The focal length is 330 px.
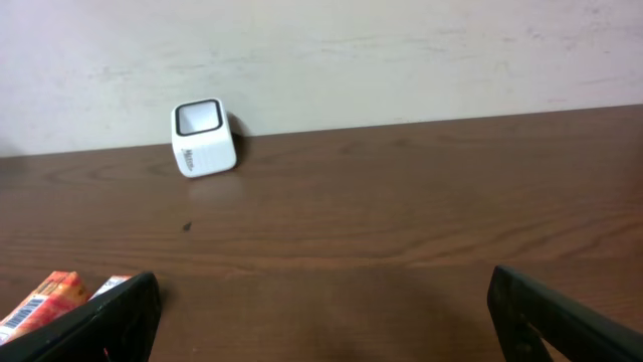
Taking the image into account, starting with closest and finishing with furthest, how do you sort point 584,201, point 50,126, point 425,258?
1. point 425,258
2. point 584,201
3. point 50,126

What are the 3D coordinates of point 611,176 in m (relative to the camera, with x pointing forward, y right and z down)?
(0.391, 0.355, -0.004)

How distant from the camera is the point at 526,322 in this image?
0.08 m

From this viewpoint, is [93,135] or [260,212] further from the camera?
[93,135]

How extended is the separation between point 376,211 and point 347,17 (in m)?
0.32

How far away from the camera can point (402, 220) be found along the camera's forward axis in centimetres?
36.4

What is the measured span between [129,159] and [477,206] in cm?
57.6

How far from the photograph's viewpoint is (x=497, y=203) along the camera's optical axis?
1.219 feet

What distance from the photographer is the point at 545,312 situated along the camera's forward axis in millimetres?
72

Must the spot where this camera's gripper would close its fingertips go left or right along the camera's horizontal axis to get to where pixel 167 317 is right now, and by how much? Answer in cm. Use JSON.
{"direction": "left", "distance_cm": 13.5}

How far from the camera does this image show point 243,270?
1.071 feet

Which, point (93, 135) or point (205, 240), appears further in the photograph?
point (93, 135)

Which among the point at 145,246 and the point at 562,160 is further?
the point at 562,160

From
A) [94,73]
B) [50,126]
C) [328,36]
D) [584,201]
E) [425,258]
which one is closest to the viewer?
[425,258]

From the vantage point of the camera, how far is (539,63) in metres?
0.53

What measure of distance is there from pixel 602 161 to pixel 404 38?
12.74 inches

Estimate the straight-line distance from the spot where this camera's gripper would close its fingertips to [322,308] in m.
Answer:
0.20

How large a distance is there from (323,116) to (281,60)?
0.392 feet

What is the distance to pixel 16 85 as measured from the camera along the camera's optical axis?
594 mm

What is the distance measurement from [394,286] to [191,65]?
48.9 centimetres

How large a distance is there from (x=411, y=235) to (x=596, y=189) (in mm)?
231

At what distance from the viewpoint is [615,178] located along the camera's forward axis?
38.8 centimetres

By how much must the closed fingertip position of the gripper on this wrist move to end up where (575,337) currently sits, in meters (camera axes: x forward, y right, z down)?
(-0.031, 0.051, -0.004)

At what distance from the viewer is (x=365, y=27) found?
1.688ft

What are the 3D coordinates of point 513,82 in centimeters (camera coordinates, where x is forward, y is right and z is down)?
(55.0, 33.2, -16.4)

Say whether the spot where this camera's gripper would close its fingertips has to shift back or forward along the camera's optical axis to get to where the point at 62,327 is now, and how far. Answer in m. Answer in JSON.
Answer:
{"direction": "back", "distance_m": 0.030}

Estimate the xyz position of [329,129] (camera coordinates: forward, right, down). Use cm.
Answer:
(60.9, 2.0, -9.4)
